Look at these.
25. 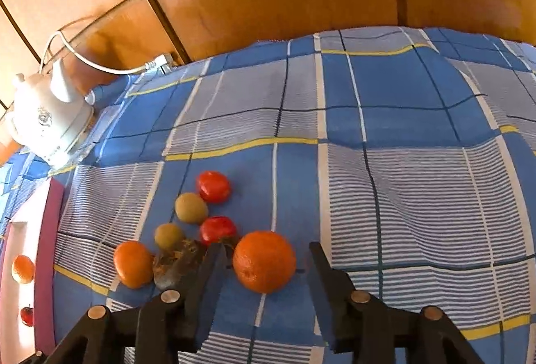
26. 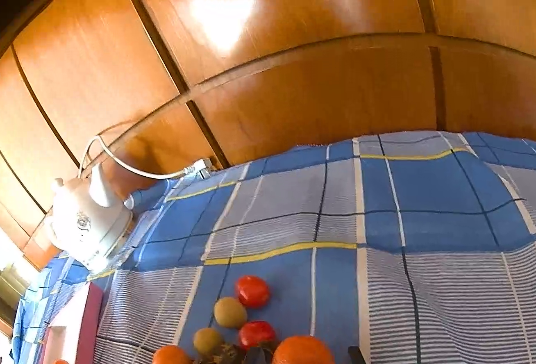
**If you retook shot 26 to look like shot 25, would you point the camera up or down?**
Down

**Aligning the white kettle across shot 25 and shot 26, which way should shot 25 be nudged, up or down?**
Down

